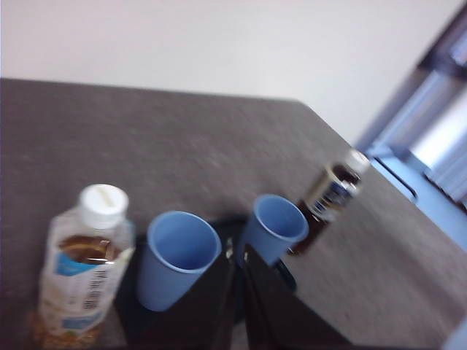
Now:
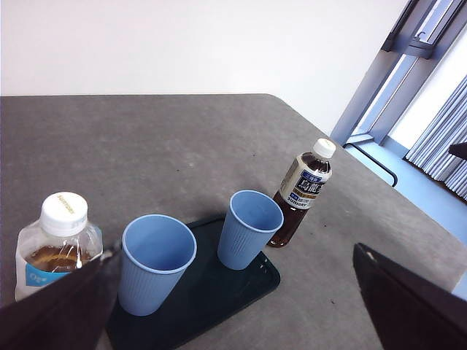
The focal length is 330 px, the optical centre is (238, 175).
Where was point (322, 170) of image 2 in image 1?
[352, 183]
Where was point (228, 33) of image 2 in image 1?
[262, 36]
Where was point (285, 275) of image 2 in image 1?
[301, 284]
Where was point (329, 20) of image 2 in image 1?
[365, 30]
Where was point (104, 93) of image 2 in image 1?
[136, 86]
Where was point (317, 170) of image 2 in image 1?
[346, 183]
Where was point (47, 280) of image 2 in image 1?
[76, 271]
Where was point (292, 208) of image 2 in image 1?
[316, 219]
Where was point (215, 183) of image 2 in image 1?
[238, 185]
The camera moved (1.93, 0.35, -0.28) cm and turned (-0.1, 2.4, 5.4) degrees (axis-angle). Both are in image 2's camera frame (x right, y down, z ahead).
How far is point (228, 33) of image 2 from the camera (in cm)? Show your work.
Match in image 1: (262, 36)
Lens distortion: small
With the camera's turn undone = (262, 36) rotated by (0.1, -2.4, -5.4) degrees = (235, 35)
Disparity in x = 235 - 228 = 7 px, too small to triangulate
Estimated depth ~ 90.8 cm
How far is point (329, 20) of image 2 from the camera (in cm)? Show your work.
Match in image 1: (365, 30)
Lens distortion: small
With the camera's turn undone = (365, 30) rotated by (0.1, -2.4, -5.4) degrees = (336, 21)
Disparity in x = 336 - 329 = 7 px, too small to triangulate
Estimated depth ~ 114.6 cm
